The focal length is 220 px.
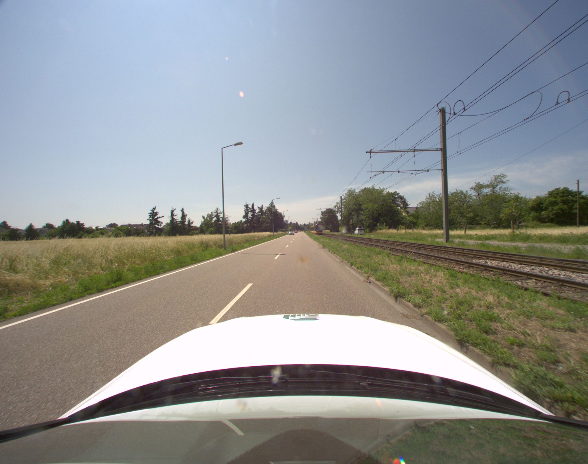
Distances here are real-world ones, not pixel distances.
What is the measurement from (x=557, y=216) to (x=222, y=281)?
89.9 meters

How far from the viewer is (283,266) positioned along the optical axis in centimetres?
964

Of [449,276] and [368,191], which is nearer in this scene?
[449,276]

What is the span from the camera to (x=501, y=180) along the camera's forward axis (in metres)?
52.1

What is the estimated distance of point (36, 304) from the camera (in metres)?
4.73

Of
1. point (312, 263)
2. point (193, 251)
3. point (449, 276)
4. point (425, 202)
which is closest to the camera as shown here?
point (449, 276)

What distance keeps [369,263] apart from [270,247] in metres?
14.3

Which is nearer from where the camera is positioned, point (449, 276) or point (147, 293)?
point (449, 276)

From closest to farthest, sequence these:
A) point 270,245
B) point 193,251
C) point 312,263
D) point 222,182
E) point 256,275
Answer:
1. point 256,275
2. point 312,263
3. point 193,251
4. point 222,182
5. point 270,245

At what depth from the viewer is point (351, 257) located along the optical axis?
33.8 feet

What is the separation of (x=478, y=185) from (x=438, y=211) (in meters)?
13.0

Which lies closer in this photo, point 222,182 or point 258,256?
point 258,256

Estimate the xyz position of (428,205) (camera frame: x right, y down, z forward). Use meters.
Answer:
(33.05, -6.40, 55.59)

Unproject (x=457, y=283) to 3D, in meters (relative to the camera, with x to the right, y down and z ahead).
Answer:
(3.28, 1.07, 4.52)

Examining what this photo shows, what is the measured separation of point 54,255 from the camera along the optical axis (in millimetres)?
7368

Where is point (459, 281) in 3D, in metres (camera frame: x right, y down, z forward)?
(3.35, 1.05, 4.58)

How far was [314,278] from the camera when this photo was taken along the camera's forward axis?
712cm

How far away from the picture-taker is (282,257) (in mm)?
13052

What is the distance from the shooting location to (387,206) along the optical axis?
190ft

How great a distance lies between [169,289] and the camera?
591cm

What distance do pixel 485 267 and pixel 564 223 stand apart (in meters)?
79.0

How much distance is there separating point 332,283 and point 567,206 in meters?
82.0

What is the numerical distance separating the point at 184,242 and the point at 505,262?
17553mm
